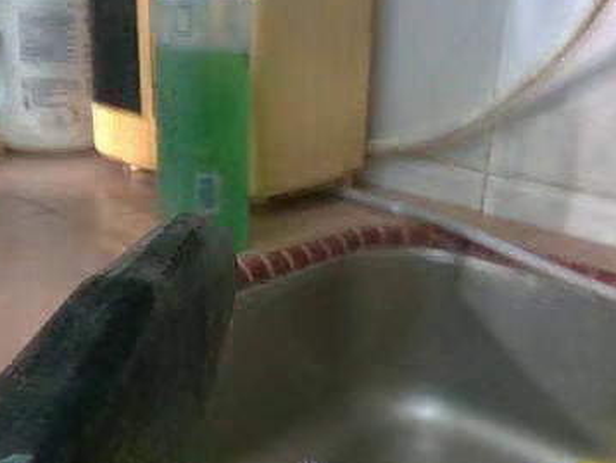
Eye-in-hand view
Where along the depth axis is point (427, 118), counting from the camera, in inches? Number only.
23.9
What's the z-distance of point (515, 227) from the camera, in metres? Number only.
0.552
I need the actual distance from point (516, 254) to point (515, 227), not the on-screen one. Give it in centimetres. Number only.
7.2
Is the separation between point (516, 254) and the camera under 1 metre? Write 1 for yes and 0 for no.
1
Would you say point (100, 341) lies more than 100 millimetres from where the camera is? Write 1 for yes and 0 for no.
0
